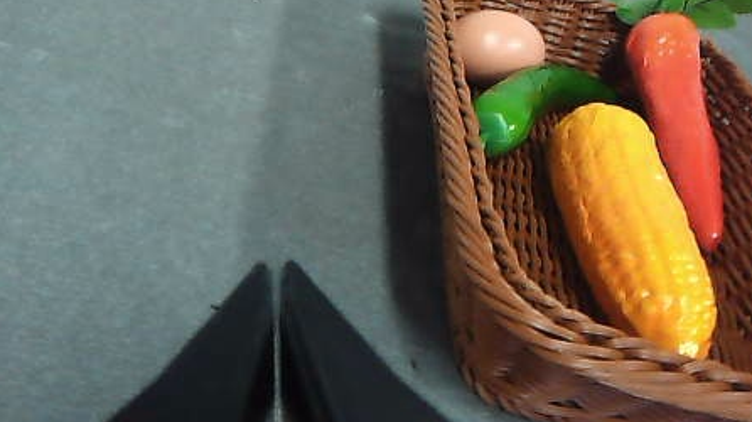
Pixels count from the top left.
Someone told to hand over the left one of the pinkish egg located at (499,44) and the red carrot located at (680,117), as seen in this photo, gives the pinkish egg located at (499,44). Was that wrong?
no
Exchanging the red carrot located at (680,117) with the green pepper located at (533,103), does the red carrot located at (680,117) travel toward the image's left or right side?
left
If objects in the photo were listed from top to bottom, which of the corn located at (629,225) or the green pepper located at (533,103) would come later?
the corn
